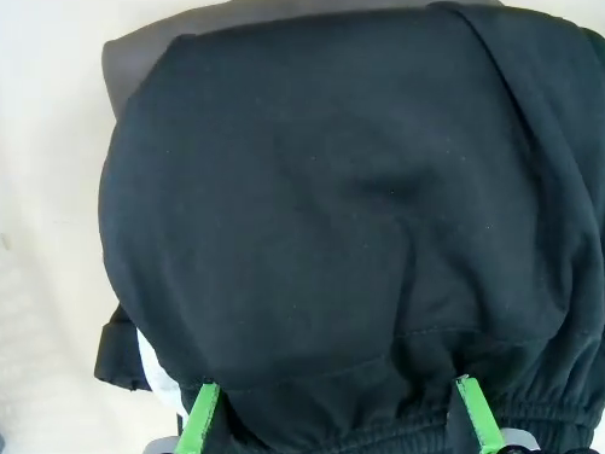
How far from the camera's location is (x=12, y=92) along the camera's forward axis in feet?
0.731

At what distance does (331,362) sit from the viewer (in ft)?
0.386

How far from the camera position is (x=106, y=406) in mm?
299

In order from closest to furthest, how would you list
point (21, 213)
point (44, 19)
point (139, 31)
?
point (139, 31)
point (44, 19)
point (21, 213)

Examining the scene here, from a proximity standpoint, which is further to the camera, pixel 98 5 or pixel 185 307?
pixel 98 5

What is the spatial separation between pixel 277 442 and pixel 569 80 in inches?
5.76

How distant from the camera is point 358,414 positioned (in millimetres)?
123

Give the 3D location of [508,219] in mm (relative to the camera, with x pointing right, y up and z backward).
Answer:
(57, 3, -111)

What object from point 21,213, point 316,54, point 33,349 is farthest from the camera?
point 33,349

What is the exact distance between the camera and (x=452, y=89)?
0.364 feet

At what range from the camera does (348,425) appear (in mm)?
123

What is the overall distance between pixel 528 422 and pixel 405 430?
43mm

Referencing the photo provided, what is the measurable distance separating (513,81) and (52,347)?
0.326 meters

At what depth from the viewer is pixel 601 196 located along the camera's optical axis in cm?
11.7

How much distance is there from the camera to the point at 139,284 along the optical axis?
0.123 metres

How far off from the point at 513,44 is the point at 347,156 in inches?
2.49

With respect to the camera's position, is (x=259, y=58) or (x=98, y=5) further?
(x=98, y=5)

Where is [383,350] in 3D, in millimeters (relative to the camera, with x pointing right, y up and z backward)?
(23, -35, -118)

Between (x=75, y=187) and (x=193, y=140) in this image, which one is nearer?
(x=193, y=140)

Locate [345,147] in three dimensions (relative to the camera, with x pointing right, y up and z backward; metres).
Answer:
(0.011, 0.021, -0.112)

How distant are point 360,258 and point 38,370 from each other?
11.74 inches

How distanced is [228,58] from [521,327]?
0.114 m

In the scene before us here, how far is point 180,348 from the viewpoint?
12.6 centimetres
